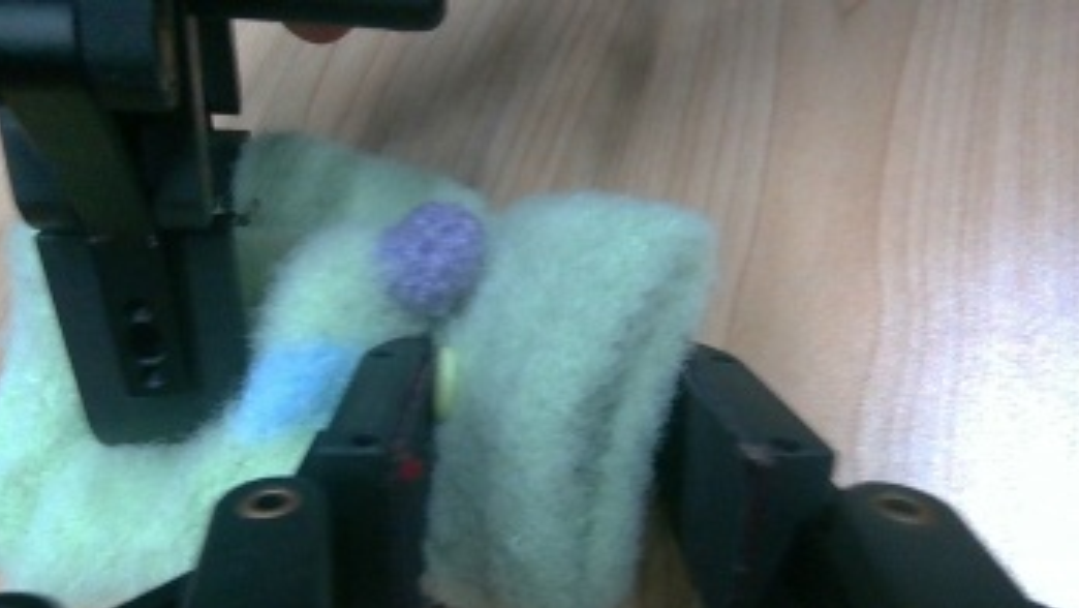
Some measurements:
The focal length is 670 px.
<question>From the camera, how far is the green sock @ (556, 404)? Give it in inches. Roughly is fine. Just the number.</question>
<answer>3</answer>
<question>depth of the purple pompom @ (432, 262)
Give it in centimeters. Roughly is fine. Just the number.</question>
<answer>9</answer>
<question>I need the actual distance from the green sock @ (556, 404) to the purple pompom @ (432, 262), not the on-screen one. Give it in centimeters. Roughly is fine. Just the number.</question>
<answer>3</answer>
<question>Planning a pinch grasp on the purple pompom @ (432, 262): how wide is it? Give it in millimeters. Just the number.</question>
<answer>17</answer>
